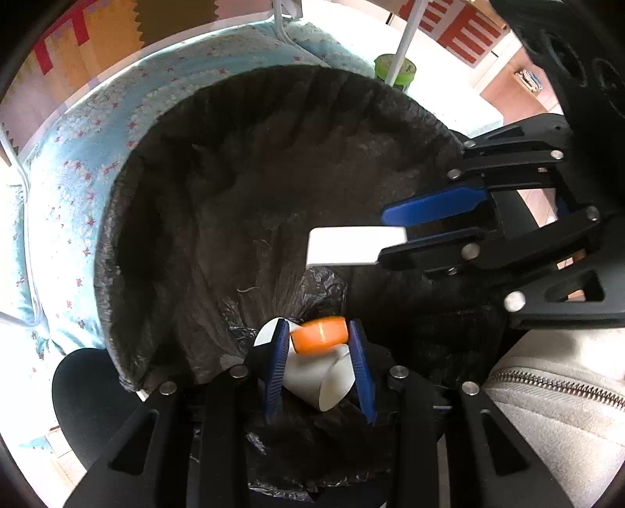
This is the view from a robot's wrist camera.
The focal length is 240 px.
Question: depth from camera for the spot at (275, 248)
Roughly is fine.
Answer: about 23 centimetres

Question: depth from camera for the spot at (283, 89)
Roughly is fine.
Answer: about 11 centimetres

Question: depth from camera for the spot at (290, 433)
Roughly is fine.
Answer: about 10 centimetres

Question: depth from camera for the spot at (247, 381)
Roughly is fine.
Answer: about 7 centimetres

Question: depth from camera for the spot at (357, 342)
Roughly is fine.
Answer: about 10 centimetres

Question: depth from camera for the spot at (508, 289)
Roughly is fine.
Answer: about 7 centimetres

